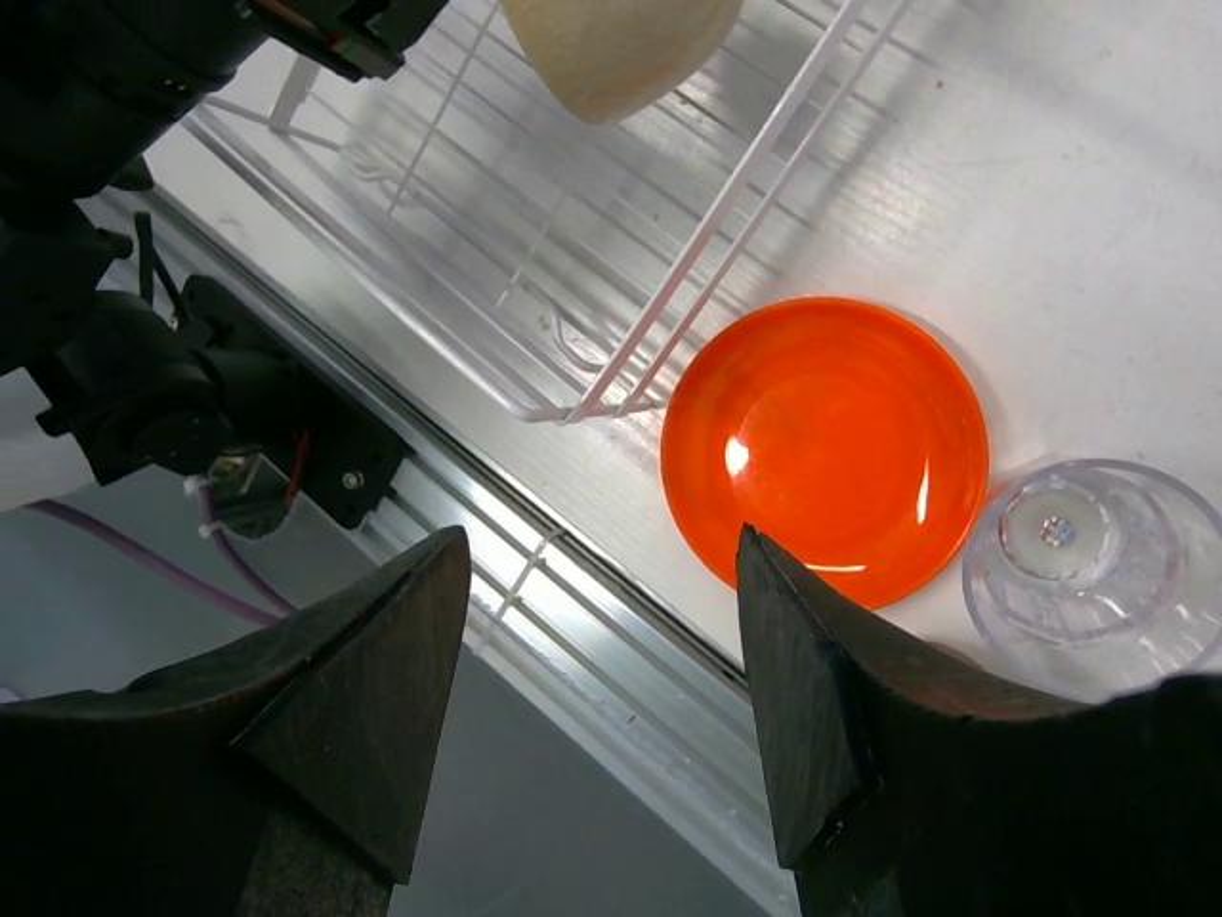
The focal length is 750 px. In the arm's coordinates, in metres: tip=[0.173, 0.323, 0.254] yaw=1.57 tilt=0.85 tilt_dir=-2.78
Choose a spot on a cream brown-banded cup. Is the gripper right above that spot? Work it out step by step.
Cream brown-banded cup: pixel (608, 58)
Where the gripper would land: (802, 450)
Gap right in the picture ≈ -0.038 m
Gap up in the picture ≈ 0.133 m
Picture right, in the arm's axes = (cos(yaw), sin(yaw)) = (cos(1.57), sin(1.57)) = (0.001, 1.000)
Picture up, in the arm's axes = (-sin(yaw), cos(yaw)) = (-1.000, 0.001)
Move = gap right * picture right + gap up * picture up = -0.038 * (0.001, 1.000) + 0.133 * (-1.000, 0.001) = (-0.133, -0.038) m
Goal = tip + move = (0.173, 0.323) + (-0.133, -0.038) = (0.040, 0.285) m
Distance to move = sqrt((-0.133)^2 + (-0.038)^2) = 0.138 m
Lined up (within 0.02 m)? 0.138 >= 0.02, so no
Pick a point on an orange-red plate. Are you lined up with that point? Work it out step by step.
Orange-red plate: pixel (825, 425)
Where the gripper would land: (802, 450)
Gap right in the picture ≈ 0.010 m
Gap up in the picture ≈ 0.013 m
Picture right, in the arm's axes = (cos(yaw), sin(yaw)) = (cos(1.57), sin(1.57)) = (0.001, 1.000)
Picture up, in the arm's axes = (-sin(yaw), cos(yaw)) = (-1.000, 0.001)
Move = gap right * picture right + gap up * picture up = 0.010 * (0.001, 1.000) + 0.013 * (-1.000, 0.001) = (-0.013, 0.010) m
Goal = tip + move = (0.173, 0.323) + (-0.013, 0.010) = (0.160, 0.333) m
Distance to move = sqrt((-0.013)^2 + 0.010^2) = 0.016 m
Lined up (within 0.02 m)? 0.016 < 0.02, so yes
